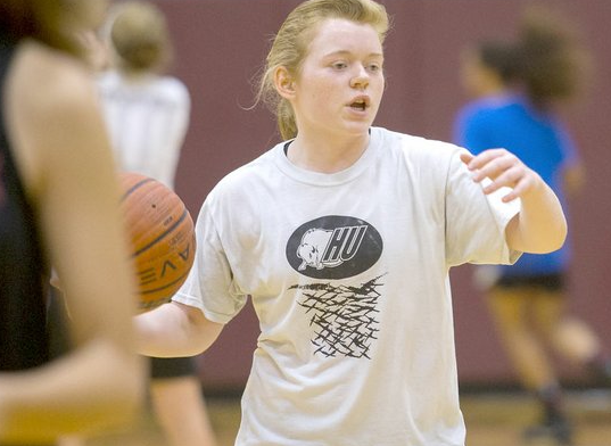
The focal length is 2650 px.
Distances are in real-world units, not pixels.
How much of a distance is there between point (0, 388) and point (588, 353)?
1163 centimetres

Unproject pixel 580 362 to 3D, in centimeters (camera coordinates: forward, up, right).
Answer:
(1408, -74, 147)

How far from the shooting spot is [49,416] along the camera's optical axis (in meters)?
2.50

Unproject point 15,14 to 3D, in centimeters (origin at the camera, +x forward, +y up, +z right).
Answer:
(275, 22, -30)

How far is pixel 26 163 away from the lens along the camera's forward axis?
2656 millimetres

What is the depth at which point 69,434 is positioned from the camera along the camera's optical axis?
8.53 ft

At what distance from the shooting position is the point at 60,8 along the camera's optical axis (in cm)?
278

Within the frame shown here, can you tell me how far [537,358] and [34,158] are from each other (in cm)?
1133

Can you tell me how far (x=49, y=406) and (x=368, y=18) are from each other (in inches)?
119

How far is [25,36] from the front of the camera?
2777mm

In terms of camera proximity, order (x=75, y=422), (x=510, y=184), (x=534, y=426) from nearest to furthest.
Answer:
(x=75, y=422), (x=510, y=184), (x=534, y=426)

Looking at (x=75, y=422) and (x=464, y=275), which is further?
(x=464, y=275)

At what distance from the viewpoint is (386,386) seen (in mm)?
5017

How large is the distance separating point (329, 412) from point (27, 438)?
8.21 ft

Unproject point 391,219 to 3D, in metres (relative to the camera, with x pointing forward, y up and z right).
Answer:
(5.15, 0.01, 0.17)

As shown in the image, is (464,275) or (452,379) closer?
(452,379)

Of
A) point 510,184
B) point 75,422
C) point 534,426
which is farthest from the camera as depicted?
point 534,426

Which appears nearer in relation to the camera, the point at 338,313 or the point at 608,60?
the point at 338,313

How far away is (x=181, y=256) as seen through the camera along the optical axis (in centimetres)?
517

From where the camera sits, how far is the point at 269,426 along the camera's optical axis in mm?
5116

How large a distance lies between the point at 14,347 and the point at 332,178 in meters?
2.53

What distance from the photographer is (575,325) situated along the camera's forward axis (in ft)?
52.8

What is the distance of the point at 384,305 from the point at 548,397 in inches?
351
